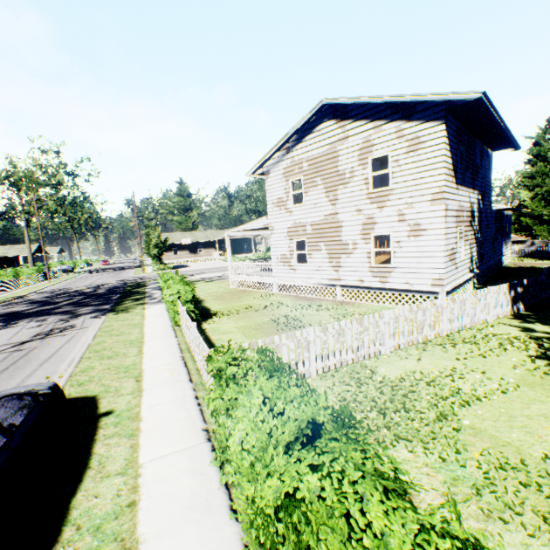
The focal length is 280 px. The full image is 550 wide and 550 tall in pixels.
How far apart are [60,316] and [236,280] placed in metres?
11.6

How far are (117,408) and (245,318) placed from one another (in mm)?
7351

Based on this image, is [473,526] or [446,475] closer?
[473,526]

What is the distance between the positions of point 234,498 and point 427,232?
11.6m

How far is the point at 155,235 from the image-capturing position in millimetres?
42743

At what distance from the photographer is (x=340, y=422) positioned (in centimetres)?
273

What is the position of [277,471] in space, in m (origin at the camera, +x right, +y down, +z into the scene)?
(0.02, 1.56, 2.20)

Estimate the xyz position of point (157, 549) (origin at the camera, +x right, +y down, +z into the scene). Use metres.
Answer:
(-1.36, 3.18, 3.21)

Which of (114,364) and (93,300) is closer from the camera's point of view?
(114,364)

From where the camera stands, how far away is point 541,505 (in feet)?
11.4

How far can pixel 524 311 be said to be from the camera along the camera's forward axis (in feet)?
36.4

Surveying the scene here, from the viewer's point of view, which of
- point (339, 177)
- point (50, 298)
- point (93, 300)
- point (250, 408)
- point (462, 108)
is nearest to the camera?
point (250, 408)

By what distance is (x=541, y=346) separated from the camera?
791 cm

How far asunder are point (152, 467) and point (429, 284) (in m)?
11.7

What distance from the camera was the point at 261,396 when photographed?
9.84 ft

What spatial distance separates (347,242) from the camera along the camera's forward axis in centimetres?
1442

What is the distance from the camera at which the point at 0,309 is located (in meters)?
20.4

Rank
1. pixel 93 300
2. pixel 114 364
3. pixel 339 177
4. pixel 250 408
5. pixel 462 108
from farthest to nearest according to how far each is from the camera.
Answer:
pixel 93 300 > pixel 339 177 > pixel 462 108 > pixel 114 364 > pixel 250 408

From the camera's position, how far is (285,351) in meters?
6.72

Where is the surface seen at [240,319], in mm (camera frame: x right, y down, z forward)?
(-1593, 2088, 12944)

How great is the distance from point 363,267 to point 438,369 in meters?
7.49

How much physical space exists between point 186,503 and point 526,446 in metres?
5.25

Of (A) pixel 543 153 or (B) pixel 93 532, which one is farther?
(A) pixel 543 153
